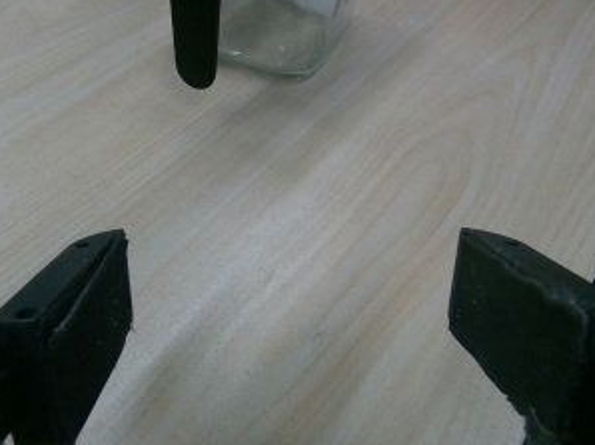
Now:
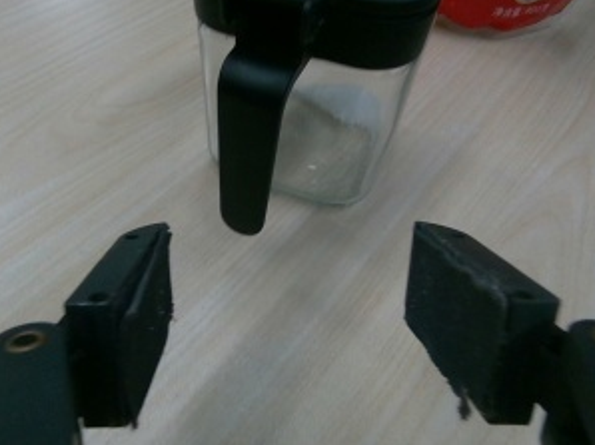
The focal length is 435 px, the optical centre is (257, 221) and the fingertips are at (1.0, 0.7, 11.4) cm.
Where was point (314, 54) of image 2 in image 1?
out of view
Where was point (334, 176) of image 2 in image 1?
[292, 55]
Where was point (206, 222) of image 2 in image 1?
[167, 90]
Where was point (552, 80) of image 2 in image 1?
out of view
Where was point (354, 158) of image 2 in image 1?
[310, 40]
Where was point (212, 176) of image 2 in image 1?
[172, 50]
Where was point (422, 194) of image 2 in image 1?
[373, 73]
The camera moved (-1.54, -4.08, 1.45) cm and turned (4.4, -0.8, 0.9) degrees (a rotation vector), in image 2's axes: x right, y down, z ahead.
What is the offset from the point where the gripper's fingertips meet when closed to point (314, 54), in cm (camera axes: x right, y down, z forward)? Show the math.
Same point in image 1: out of view, so can't triangulate
Depth by eye ≈ 12.3 cm
Right of the camera = (x - centre x) · depth / focal length = (314 - 257) · 12.3 / 435 = 1.6 cm
Down from the camera = (y - centre y) · depth / focal length = (54 - 221) · 12.3 / 435 = -4.7 cm
Offset = (right, down, depth) - fingertips = (1.6, -4.7, 12.3) - (1.0, 0.7, 11.4) = (0.6, -5.4, 0.9) cm
Would the fingertips close on that exact spot? no
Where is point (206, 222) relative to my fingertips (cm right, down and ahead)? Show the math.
Same point in image 1: (167, 90)
Lens distortion: small
Corrected for the turn = (167, 90) rotated by (-4.4, 0.8, -0.9) degrees = (173, 127)
Parallax in y = 127 - 222 = -95 px
Pixels from centre = 127 - 221 = -94 px
Depth = (focal length · move down - pixels from centre · move ahead) / parallax = (435 · (-4.08) - (-94) · 1.45) / (-95) = (-1774.8 - (-136.3)) / (-95) = -1638.5 / (-95) = 17.2 cm
Right of the camera = (x - centre x) · depth / focal length = (206 - 257) · 17.2 / 435 = -2.0 cm
Down from the camera = (y - centre y) · depth / focal length = (222 - 221) · 17.2 / 435 = 0.0 cm
Offset = (right, down, depth) - fingertips = (-2.0, 0.0, 17.2) - (1.0, 0.7, 11.4) = (-3.0, -0.7, 5.8) cm
Would the fingertips close on that exact spot? no
